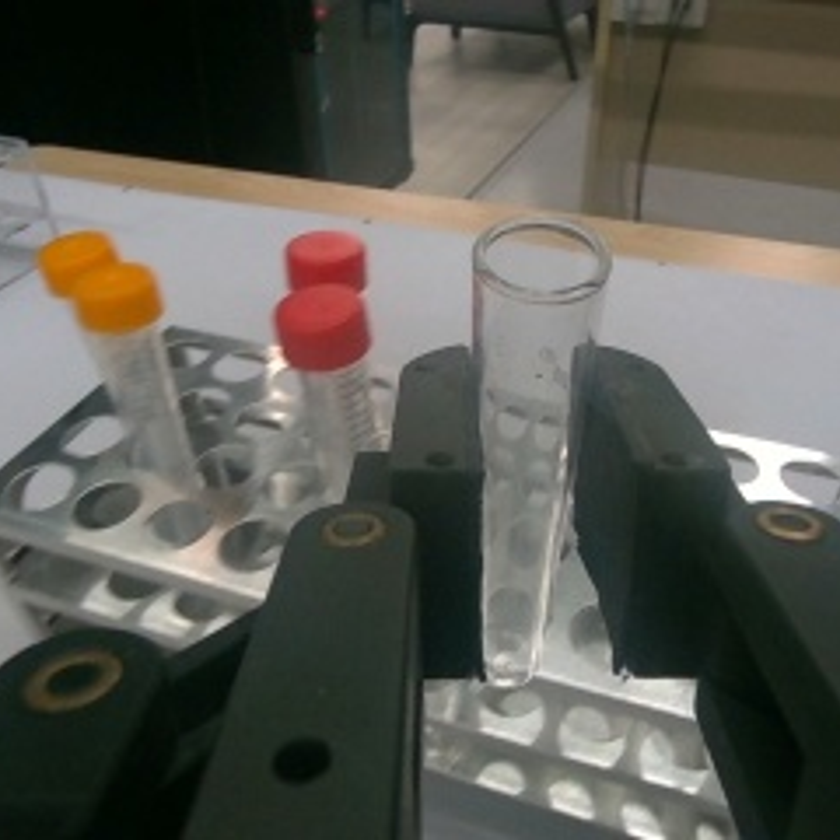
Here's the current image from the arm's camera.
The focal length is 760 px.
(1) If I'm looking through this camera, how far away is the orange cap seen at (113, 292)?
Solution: Approx. 0.190 m.
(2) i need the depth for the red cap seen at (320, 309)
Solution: Approx. 0.167 m.
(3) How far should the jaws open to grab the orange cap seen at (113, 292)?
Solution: Approx. 0.019 m.
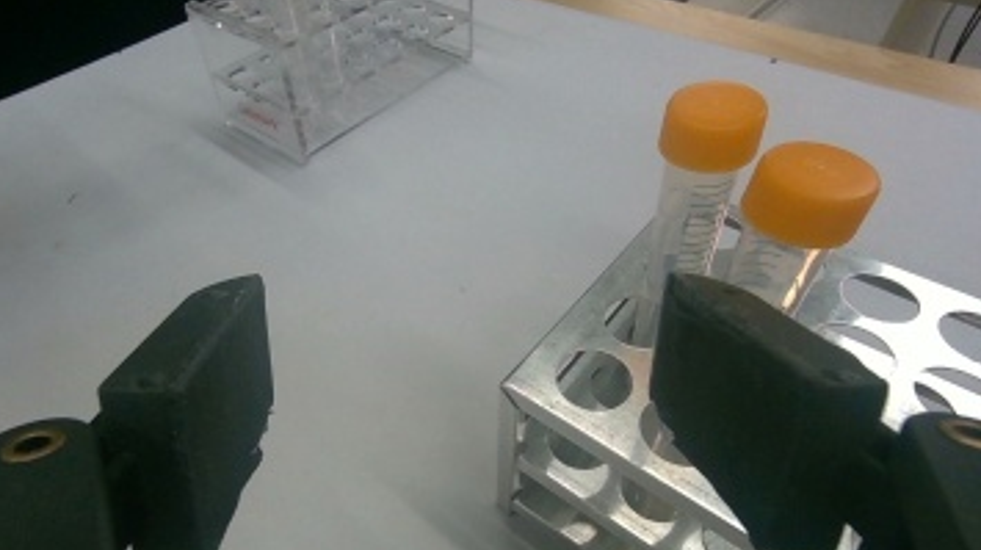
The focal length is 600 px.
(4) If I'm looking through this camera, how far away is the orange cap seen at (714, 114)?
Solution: Approx. 0.129 m.
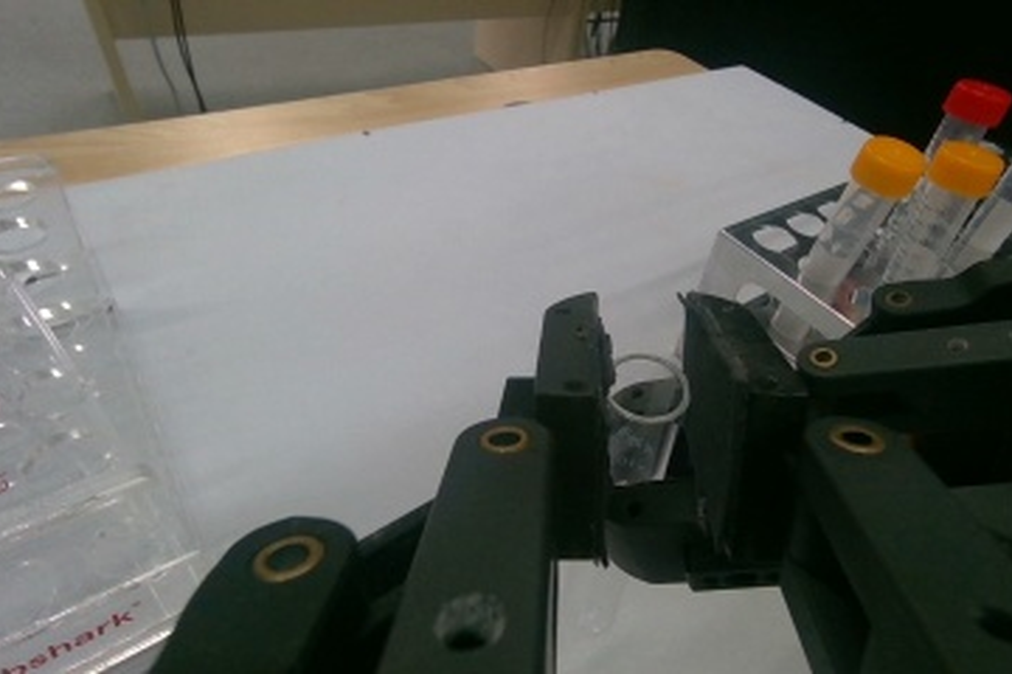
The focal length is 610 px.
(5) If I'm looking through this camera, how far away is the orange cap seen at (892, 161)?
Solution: Approx. 0.192 m.
